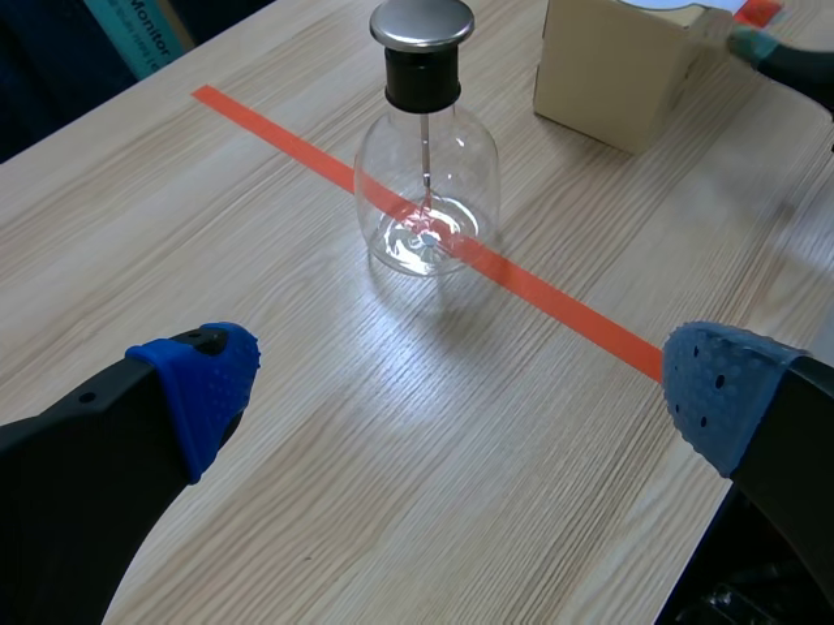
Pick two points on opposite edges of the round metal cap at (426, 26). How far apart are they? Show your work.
Actual size ≈ 4.7 cm
Opposite edges: (370, 26), (473, 26)
Apparent size = 473 - 370 = 103 px
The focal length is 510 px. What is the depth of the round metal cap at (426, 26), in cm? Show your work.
Distance from the camera = focal length * actual size / apparent size = 510 * 4.7 / 103 = 23.3 cm
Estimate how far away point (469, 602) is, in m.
0.247
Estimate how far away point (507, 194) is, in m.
0.381
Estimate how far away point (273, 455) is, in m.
0.293
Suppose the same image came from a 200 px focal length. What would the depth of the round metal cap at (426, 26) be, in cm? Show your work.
Distance from the camera = focal length * actual size / apparent size = 200 * 4.7 / 103 = 9.1 cm
